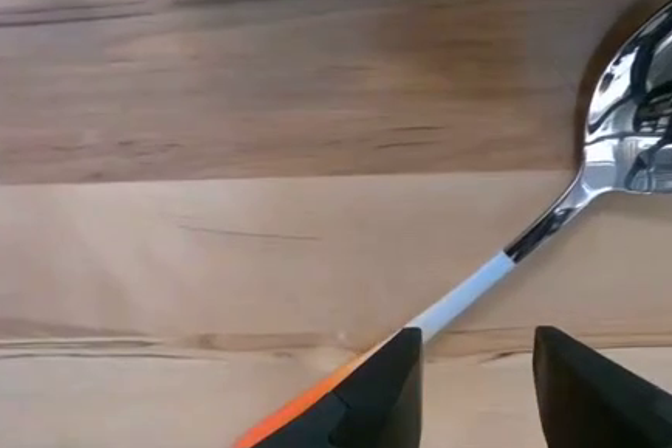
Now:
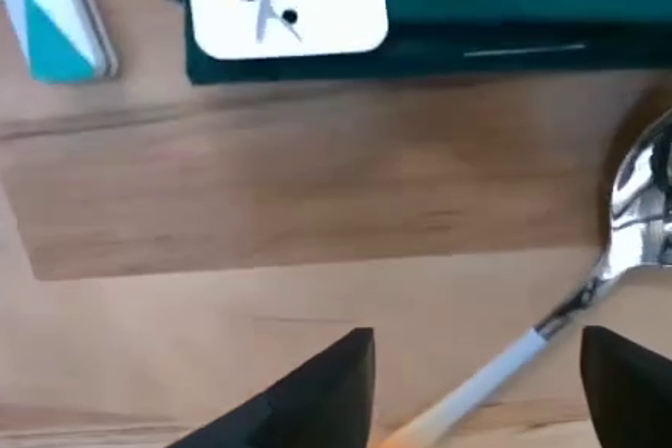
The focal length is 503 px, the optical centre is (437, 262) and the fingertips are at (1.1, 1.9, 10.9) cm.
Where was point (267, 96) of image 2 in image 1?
out of view
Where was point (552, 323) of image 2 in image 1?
[522, 247]
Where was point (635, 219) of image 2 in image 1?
[609, 134]
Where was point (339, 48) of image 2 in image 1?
out of view
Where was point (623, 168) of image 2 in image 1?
[600, 82]
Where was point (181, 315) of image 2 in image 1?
[147, 227]
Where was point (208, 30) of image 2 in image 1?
out of view
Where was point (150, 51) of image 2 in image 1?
out of view
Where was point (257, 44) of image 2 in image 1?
out of view
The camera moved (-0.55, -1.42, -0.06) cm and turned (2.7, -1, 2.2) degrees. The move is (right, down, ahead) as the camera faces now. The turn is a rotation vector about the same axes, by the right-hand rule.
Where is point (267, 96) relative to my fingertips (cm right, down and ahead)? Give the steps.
Same point in image 1: out of view, so can't triangulate
Depth ≈ 11.3 cm
Right of the camera = (x − centre x) × depth ÷ focal length = (267 − 437) × 11.3 ÷ 503 = -3.8 cm
Down from the camera = (y − centre y) × depth ÷ focal length = (96 − 262) × 11.3 ÷ 503 = -3.7 cm
From the fingertips = (right, down, depth) − fingertips = (-3.8, -3.7, 11.3) − (1.1, 1.9, 10.9) = (-4.9, -5.6, 0.4) cm
Is that point where the fingertips would close? no
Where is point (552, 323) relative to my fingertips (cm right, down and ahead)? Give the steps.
Same point in image 1: (522, 247)
Lens distortion: small
Without the rotation = (522, 247) rotated by (-2.7, 1, -2.2) degrees = (531, 267)
Disparity in y = 267 − 323 = -56 px
Pixels from centre = 267 − 262 = 5 px
Depth = (focal length × move down − pixels from centre × move ahead) ÷ disparity = (503 × (-1.42) − 5 × (-0.06)) ÷ (-56) = (-714.26 − (-0.3)) ÷ (-56) = -713.96 ÷ (-56) = 12.7 cm
Right of the camera = (x − centre x) × depth ÷ focal length = (552 − 437) × 12.7 ÷ 503 = 2.9 cm
Down from the camera = (y − centre y) × depth ÷ focal length = (323 − 262) × 12.7 ÷ 503 = 1.5 cm
From the fingertips = (right, down, depth) − fingertips = (2.9, 1.5, 12.7) − (1.1, 1.9, 10.9) = (1.8, -0.4, 1.8) cm
Is that point where the fingertips would close? no
